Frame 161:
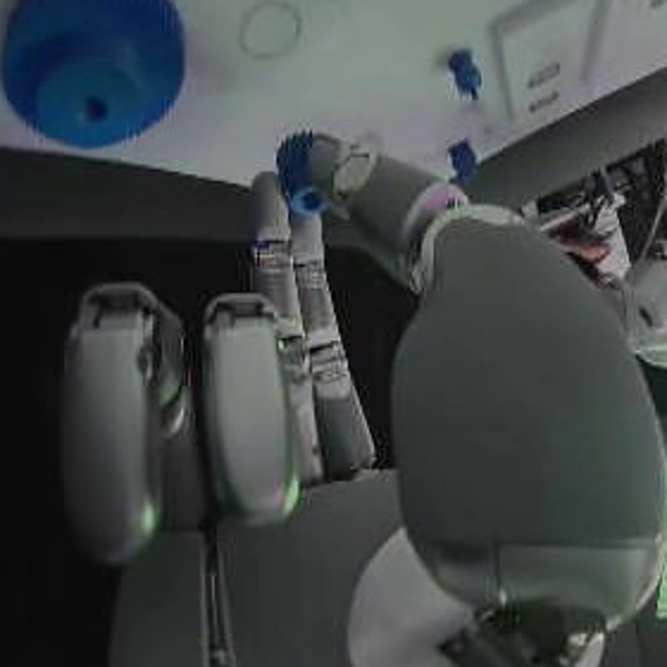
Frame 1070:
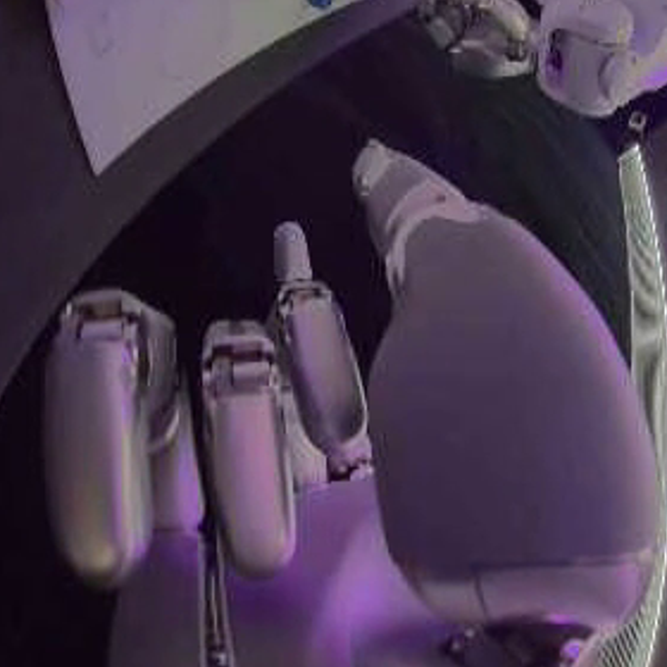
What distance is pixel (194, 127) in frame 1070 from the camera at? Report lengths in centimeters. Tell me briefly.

Close to 26.2 centimeters.

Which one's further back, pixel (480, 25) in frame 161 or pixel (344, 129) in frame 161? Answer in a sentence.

Pixel (344, 129) in frame 161 is the more distant one.

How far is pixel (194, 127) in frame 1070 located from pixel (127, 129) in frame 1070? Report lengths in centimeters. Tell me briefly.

9.3 centimeters

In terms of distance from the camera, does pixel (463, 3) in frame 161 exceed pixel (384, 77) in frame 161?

No.

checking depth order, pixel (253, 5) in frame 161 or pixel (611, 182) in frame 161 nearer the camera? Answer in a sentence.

The nearer one is pixel (253, 5) in frame 161.

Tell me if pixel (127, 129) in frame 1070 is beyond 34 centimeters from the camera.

No.

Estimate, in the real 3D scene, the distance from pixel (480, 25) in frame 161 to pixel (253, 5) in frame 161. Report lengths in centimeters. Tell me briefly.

Approximately 10.4 centimeters.

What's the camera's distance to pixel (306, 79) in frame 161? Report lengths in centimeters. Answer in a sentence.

That's 12.4 centimeters.

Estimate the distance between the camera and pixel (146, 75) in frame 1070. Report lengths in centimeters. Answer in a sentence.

It's about 16.0 centimeters away.

